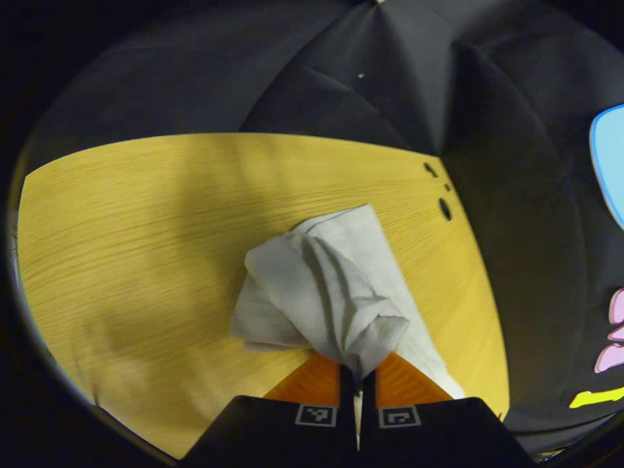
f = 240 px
Estimate the camera's range to the spot at column 287, row 342. Give it in mm. No need to be exact.
Answer:
Maybe 128 mm.
How far away does the spot at column 522, row 214 sit from the point where this was shot in mm? No need to be exact.
Answer:
Roughly 376 mm from the viewpoint.
Is the spot at column 507, row 322 at less than 200 mm from the camera? Answer yes or no.
Answer:
no
For this image, determine the depth of the spot at column 547, row 344. Give it in mm. No need to be exact.
Answer:
315 mm from the camera.
